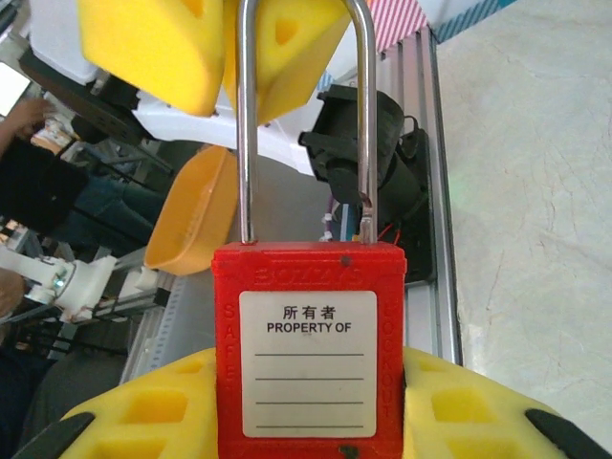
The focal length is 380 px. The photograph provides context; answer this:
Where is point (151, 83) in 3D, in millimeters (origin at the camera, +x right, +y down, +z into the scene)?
(-31, -30, 77)

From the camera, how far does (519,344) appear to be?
276 millimetres

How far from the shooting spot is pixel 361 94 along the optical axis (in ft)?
0.27

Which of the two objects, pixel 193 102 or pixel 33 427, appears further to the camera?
pixel 33 427

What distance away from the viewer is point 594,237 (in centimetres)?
27.7

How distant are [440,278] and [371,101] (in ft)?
0.96

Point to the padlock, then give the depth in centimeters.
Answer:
(320,355), 7.3 centimeters

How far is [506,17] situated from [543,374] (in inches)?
16.30

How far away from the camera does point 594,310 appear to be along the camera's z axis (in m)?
0.26

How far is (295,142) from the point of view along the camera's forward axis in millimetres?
324

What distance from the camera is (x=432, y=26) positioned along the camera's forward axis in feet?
1.82

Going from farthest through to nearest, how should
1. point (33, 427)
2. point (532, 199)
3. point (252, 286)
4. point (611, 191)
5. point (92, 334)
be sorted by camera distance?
point (92, 334), point (33, 427), point (532, 199), point (611, 191), point (252, 286)

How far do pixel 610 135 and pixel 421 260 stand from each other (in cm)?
18.3

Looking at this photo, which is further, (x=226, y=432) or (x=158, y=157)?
(x=158, y=157)

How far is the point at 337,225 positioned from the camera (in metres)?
0.47

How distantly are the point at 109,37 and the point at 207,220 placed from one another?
1.748ft

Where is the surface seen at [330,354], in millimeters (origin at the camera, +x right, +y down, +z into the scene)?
(6, 24, 73)

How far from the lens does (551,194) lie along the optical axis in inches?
12.33
